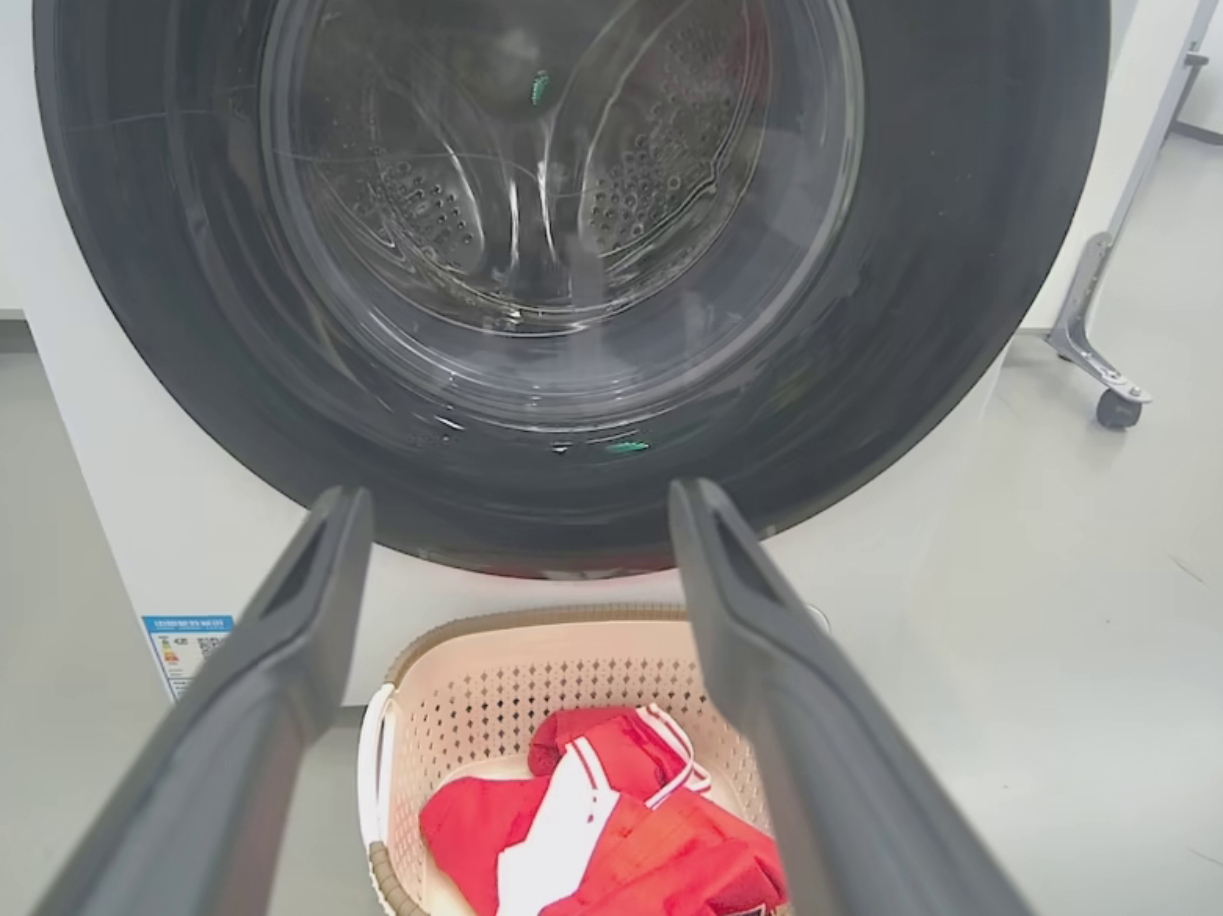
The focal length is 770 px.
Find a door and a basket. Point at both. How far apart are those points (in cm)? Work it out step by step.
Door: pixel (946, 132), depth ~ 33.4 cm
Basket: pixel (511, 628), depth ~ 52.5 cm
Gap across the image ~ 33.9 cm
Depth gap = 52.5 - 33.4 = 19.1 cm
Straight-line distance = sqrt(gap across the image**2 + depth gap**2) = sqrt(33.9**2 + 19.1**2) = 38.9 cm
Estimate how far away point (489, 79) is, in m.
0.408
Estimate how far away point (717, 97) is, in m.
0.401
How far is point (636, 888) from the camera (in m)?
0.397
